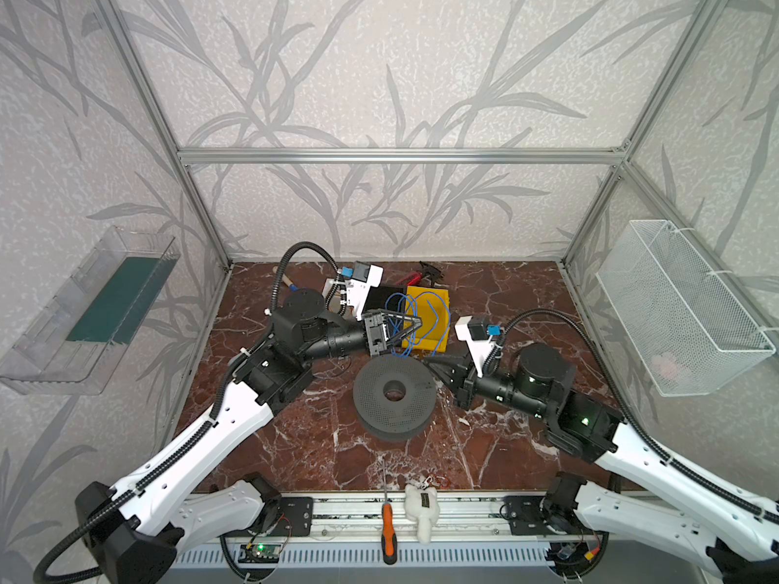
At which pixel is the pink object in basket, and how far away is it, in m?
(662, 363), 0.749 m
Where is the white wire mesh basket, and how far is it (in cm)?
(695, 329), 63.3 cm
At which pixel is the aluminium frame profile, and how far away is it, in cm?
(187, 157), 95.7 cm
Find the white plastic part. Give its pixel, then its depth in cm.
(421, 504), 73.5 cm
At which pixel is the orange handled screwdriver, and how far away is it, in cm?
(389, 541), 69.9 cm
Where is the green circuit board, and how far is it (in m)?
(259, 553), 0.721 m
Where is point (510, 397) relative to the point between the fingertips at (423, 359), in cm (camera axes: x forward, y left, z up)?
-8.1, -12.5, -4.3
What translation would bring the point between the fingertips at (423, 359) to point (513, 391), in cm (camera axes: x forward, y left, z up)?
-9.2, -12.6, -3.2
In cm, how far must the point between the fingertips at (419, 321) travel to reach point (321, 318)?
17.8
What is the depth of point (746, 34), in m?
0.68
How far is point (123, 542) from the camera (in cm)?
36.5
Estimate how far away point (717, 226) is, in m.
0.74
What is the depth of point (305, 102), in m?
0.88
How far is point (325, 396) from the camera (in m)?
0.93
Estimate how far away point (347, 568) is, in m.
0.70
